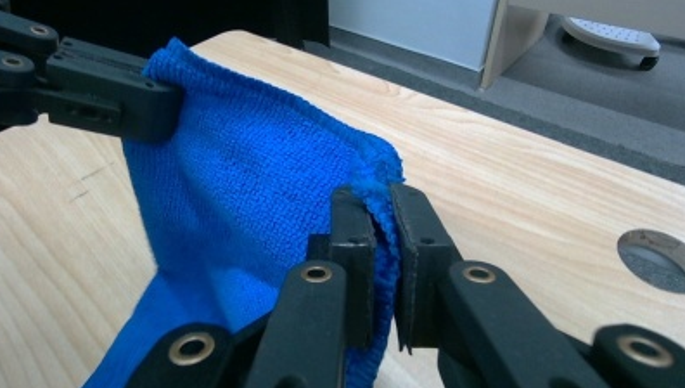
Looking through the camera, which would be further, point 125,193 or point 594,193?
point 125,193

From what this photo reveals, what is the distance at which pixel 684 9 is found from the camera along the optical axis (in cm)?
99.8

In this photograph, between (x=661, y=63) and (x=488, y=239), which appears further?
(x=661, y=63)

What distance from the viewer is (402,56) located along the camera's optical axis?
5.185 ft

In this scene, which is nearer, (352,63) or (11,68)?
(11,68)

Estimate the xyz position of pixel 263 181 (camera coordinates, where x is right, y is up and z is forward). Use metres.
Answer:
(-0.023, 0.004, 0.108)

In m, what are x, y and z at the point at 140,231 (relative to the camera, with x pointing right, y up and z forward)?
(-0.154, -0.028, 0.286)

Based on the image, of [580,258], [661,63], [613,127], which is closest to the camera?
[580,258]

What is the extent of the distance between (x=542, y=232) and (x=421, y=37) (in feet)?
4.560

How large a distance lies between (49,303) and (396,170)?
267mm

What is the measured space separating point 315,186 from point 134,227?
0.244 meters

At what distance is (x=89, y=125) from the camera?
127 mm

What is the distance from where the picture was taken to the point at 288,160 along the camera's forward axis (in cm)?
10.8

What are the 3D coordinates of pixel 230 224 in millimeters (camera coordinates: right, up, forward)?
(-34, -9, 113)

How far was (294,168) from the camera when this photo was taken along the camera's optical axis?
10.6cm

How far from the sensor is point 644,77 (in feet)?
4.689

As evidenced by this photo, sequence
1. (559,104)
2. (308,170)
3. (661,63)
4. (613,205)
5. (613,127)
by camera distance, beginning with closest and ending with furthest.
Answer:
(308,170), (613,205), (613,127), (559,104), (661,63)

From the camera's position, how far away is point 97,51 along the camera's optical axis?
13.4 cm

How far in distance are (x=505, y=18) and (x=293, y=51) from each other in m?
1.102

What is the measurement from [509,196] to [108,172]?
345 mm

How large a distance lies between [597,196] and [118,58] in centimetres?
31.8

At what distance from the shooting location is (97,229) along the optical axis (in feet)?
0.951

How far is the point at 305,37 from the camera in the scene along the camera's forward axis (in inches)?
63.72
